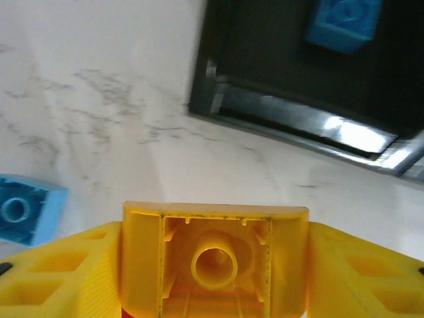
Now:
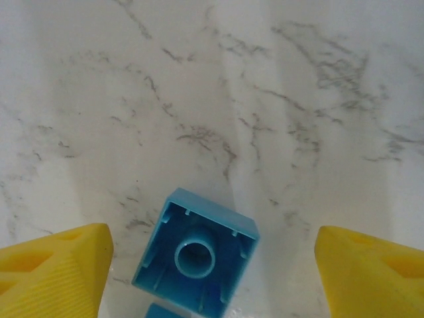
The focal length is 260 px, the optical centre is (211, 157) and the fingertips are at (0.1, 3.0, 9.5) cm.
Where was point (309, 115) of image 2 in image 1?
[101, 121]
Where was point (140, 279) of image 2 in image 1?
out of view
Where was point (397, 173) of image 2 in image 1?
[158, 149]
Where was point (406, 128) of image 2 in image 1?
[159, 122]
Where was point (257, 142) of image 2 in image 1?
[70, 141]
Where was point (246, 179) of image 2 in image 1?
[65, 164]
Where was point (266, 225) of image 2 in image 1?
[82, 192]
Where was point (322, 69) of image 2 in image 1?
[105, 94]
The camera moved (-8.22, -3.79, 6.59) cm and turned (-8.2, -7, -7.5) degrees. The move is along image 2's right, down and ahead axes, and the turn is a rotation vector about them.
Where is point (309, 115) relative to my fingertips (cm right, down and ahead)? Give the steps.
Match in image 1: (101, 121)
Lens distortion: small
Corrected for the turn = (101, 121) rotated by (8.2, 7, 7.5) degrees = (142, 72)
Shift in x = 142 - 309 = -167 px
Pixels from centre = 142 - 211 = -69 px
Depth = (focal length * move right - pixels from centre * move ahead) / shift = (260 * (-8.22) - (-69) * 6.59) / (-167) = (-2137.2 - (-454.71)) / (-167) = -1682.49 / (-167) = 10.1 cm
Right of the camera = (x - centre x) * depth / focal length = (309 - 211) * 10.1 / 260 = 3.8 cm
Down from the camera = (y - centre y) * depth / focal length = (115 - 157) * 10.1 / 260 = -1.6 cm
Offset = (right, down, depth) - fingertips = (3.8, -1.6, 10.1) - (0.1, 3.0, 9.5) = (3.7, -4.6, 0.6) cm
Between the fingers? no
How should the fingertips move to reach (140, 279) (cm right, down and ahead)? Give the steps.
Match in image 1: out of view, so can't triangulate
Depth: about 8.5 cm
Right of the camera = (x - centre x) * depth / focal length = (140 - 211) * 8.5 / 260 = -2.3 cm
Down from the camera = (y - centre y) * depth / focal length = (279 - 157) * 8.5 / 260 = 4.0 cm
Offset = (right, down, depth) - fingertips = (-2.3, 4.0, 8.5) - (0.1, 3.0, 9.5) = (-2.4, 1.0, -1.0) cm
Between the fingers? maybe
